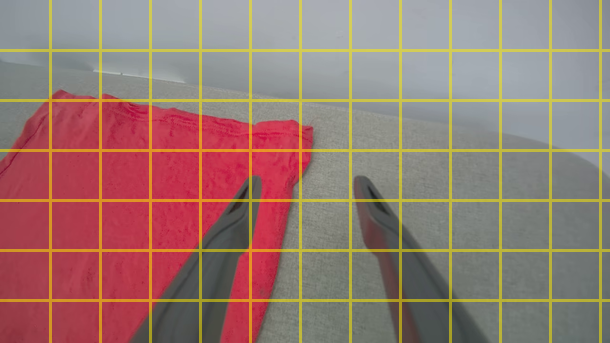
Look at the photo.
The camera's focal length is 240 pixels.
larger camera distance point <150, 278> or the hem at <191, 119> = The hem at <191, 119>
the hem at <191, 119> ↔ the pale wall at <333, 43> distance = 0.24 meters
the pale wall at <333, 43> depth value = 0.36 meters
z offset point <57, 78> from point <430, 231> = 0.10 meters
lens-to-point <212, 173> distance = 0.24 meters
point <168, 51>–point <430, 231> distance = 0.53 meters
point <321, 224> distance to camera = 0.22 meters
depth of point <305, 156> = 0.25 meters
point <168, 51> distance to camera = 0.45 meters
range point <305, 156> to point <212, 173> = 0.10 meters
